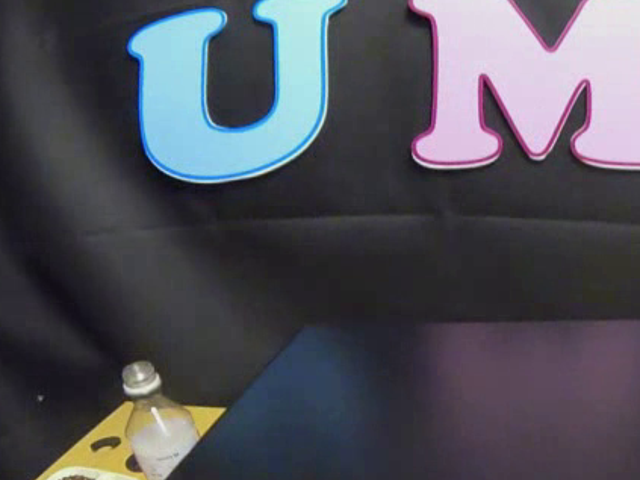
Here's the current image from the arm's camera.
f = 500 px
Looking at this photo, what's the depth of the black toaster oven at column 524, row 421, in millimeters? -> The camera is 186 mm from the black toaster oven at column 524, row 421.
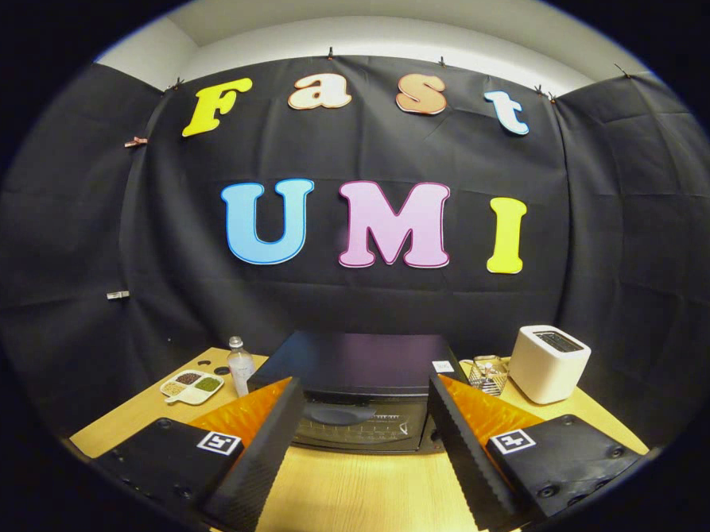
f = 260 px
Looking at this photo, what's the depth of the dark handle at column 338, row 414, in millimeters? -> The camera is 281 mm from the dark handle at column 338, row 414.
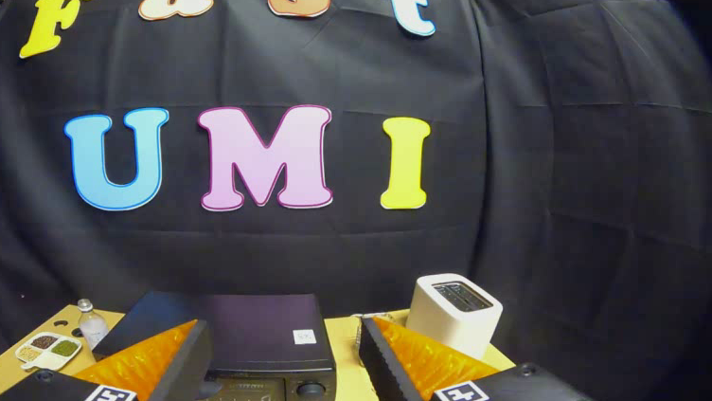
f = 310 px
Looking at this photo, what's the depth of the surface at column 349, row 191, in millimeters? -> The camera is 873 mm from the surface at column 349, row 191.
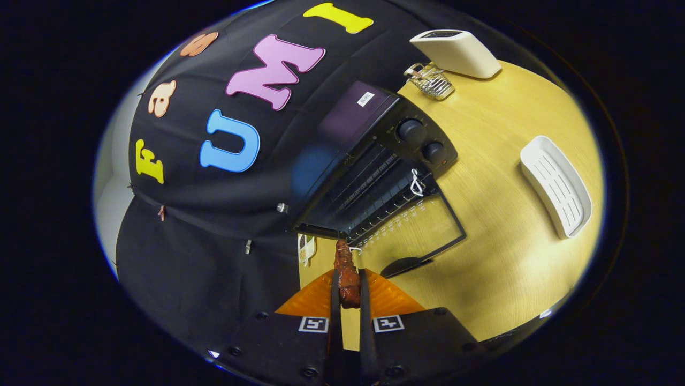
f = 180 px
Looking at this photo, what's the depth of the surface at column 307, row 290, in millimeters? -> The camera is 100 mm from the surface at column 307, row 290.
